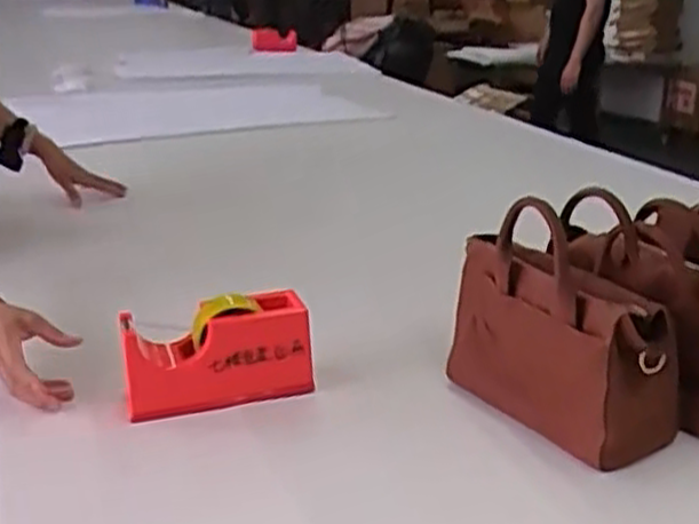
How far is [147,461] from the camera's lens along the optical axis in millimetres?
1001

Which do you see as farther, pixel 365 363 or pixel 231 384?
pixel 365 363

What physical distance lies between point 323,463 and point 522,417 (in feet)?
0.780

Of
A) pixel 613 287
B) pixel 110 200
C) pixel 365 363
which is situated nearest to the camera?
pixel 613 287

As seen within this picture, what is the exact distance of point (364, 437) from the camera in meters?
1.041

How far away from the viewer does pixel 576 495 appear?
916mm

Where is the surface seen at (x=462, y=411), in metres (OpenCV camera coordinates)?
(0.135, 0.178, 1.042)

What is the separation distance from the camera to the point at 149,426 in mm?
976

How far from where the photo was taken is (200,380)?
99.1 centimetres

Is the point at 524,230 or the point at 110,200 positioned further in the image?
the point at 110,200

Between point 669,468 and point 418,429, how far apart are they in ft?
0.964

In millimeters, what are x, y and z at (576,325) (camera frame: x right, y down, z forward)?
(225, 63, 860)

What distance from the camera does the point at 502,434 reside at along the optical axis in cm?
99.7

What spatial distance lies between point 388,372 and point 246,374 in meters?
0.197

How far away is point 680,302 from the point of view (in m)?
0.922

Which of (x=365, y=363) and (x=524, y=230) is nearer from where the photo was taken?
(x=524, y=230)

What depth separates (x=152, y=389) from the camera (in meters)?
0.988

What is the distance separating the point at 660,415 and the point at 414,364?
316 millimetres

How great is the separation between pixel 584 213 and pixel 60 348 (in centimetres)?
64.2

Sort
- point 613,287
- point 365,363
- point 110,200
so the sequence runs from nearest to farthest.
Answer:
1. point 613,287
2. point 365,363
3. point 110,200

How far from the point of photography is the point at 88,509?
3.368ft

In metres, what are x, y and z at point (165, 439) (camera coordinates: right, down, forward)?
(-0.205, 0.198, 0.985)

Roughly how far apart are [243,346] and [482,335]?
10.63 inches
